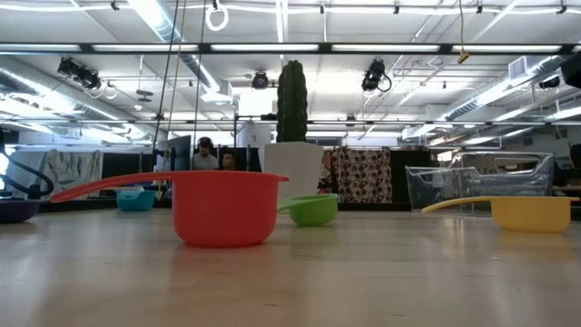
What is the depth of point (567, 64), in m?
0.19
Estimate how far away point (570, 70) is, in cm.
19.0
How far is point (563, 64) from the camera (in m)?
0.20
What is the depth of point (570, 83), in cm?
18.8
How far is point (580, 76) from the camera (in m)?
0.18
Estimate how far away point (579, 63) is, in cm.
18.5
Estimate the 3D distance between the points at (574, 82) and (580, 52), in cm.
1.9
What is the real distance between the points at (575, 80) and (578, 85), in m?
0.007
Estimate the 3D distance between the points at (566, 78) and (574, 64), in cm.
0.9
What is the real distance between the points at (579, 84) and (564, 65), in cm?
1.7
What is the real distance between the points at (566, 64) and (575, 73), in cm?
1.1
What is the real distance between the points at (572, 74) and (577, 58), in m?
0.01
